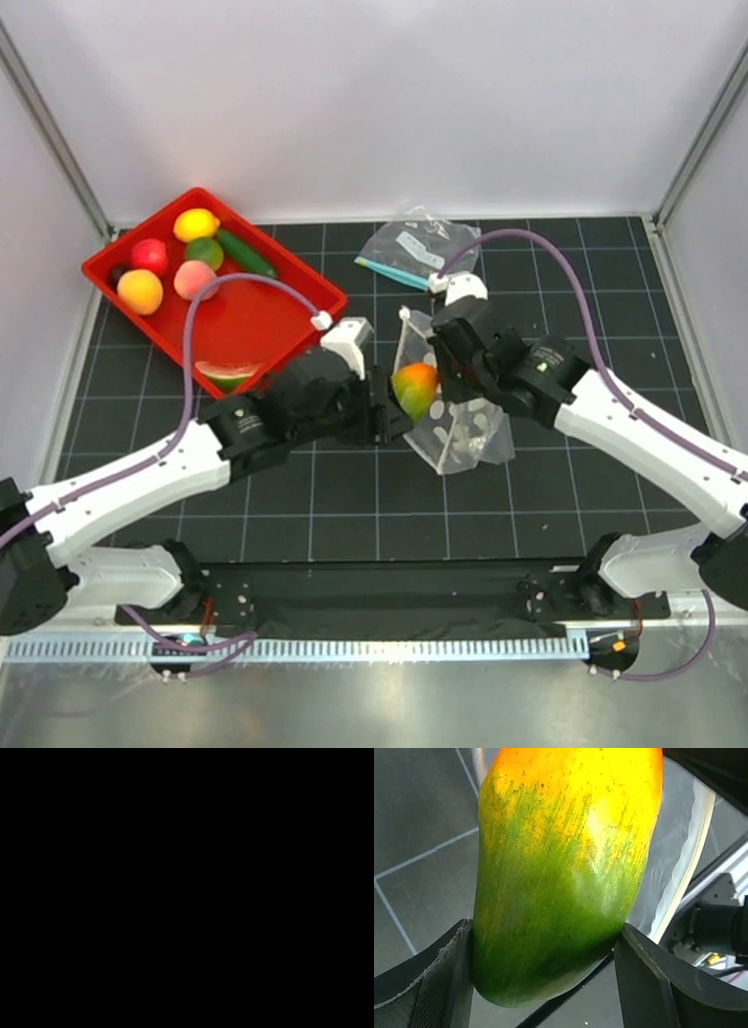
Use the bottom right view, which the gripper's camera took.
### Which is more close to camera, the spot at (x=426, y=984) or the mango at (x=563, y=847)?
the spot at (x=426, y=984)

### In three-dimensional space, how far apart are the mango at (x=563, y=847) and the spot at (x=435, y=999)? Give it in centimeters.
5.4cm

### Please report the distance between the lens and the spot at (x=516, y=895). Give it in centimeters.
11.5cm

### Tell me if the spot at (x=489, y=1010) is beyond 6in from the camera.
yep

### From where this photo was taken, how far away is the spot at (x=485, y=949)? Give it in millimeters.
125mm

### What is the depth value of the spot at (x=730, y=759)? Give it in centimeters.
13.5cm

